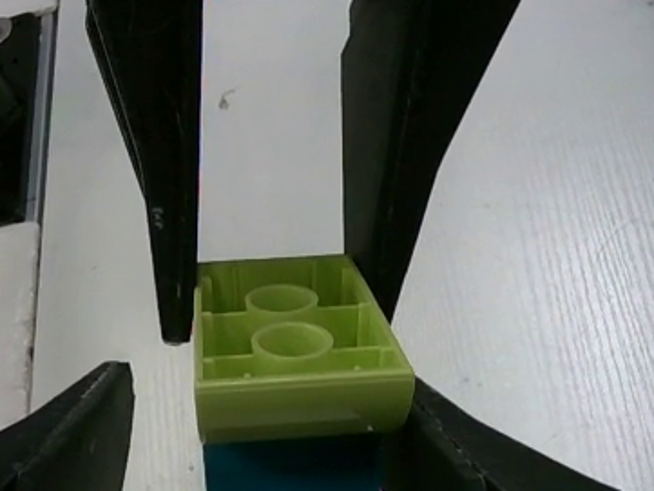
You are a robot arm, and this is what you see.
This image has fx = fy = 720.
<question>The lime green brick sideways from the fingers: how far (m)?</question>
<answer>0.008 meters to the right to line up with the lime green brick.</answer>
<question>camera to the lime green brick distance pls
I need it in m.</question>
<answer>About 0.118 meters.</answer>
